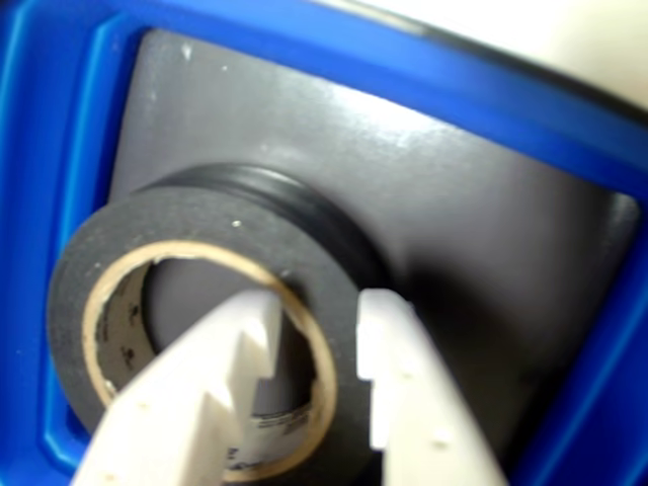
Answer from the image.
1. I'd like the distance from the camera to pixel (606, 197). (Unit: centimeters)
approx. 11.2 cm
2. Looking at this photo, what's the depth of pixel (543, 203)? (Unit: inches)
approx. 4.6 in
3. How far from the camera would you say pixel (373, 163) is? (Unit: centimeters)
approx. 12.2 cm
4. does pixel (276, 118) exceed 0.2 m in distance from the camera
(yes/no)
no
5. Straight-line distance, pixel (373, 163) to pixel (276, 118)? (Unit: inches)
approx. 2.1 in
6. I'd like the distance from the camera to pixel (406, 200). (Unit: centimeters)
approx. 12.3 cm
